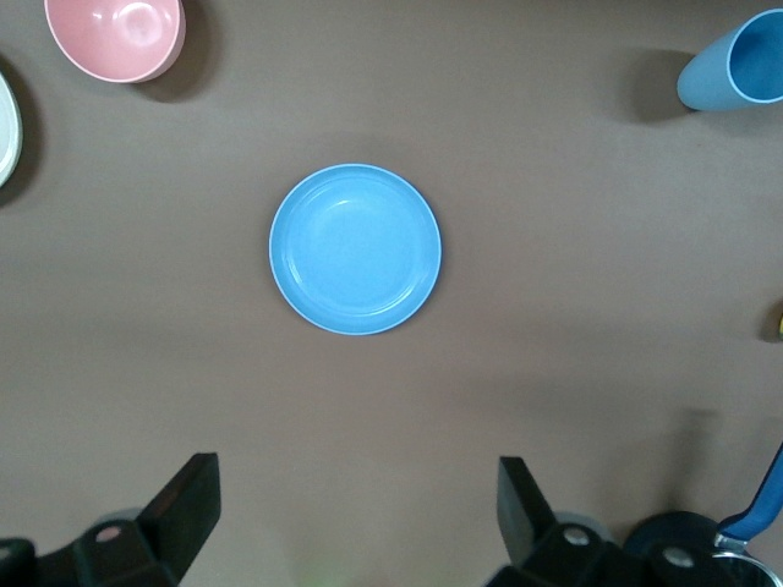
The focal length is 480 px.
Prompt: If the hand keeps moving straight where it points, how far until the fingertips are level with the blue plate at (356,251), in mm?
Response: 410 mm.

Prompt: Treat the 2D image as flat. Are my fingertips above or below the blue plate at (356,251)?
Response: Below.

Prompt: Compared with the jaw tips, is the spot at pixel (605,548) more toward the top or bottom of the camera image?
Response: Bottom.

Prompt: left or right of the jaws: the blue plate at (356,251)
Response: Left.

